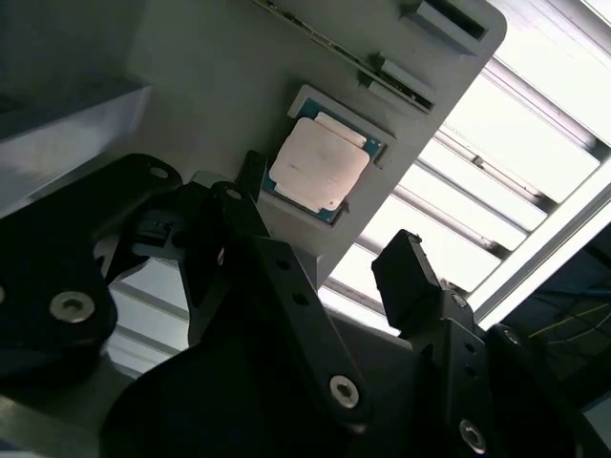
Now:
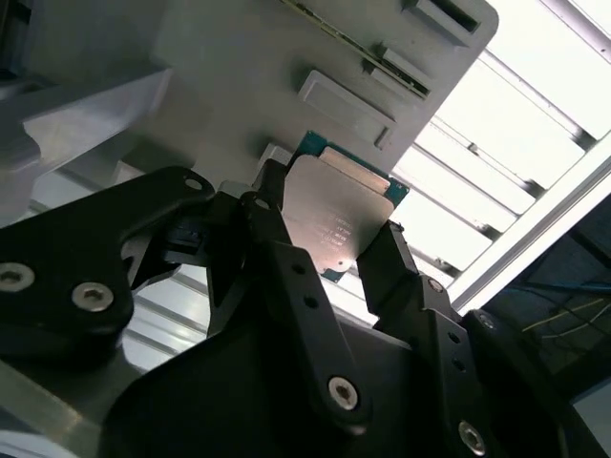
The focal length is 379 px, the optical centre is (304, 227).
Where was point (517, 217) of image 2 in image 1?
[528, 234]
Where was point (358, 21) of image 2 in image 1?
[352, 30]
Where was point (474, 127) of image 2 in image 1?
[480, 140]
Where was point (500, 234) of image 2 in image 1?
[510, 252]
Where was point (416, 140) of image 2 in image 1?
[419, 157]
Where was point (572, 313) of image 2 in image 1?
[578, 318]
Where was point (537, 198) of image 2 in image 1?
[548, 214]
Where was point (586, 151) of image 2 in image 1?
[601, 161]
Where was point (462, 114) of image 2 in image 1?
[467, 126]
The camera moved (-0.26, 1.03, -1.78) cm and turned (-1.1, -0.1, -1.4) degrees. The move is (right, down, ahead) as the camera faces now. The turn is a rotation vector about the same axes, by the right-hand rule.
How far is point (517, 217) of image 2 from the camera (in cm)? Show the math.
In image 1: (528, 234)
Lens distortion: small
Without the rotation = (528, 234) rotated by (1.1, 0.1, 1.4) degrees = (529, 232)
Parallax in y = 232 − 217 = 15 px
Pixels from centre = 232 − 227 = 5 px
Depth = (focal length × move down − pixels from centre × move ahead) ÷ parallax = (379 × 1.03 − 5 × (-1.78)) ÷ 15 = (390.37 − (-8.9)) ÷ 15 = 399.27 ÷ 15 = 26.6 cm
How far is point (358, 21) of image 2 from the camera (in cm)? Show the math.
In image 1: (352, 30)
Lens distortion: small
Without the rotation = (352, 30) rotated by (1.1, 0.1, 1.4) degrees = (358, 22)
Parallax in y = 22 − 21 = 1 px, too small to triangulate
Estimated depth ≈ 19.7 cm
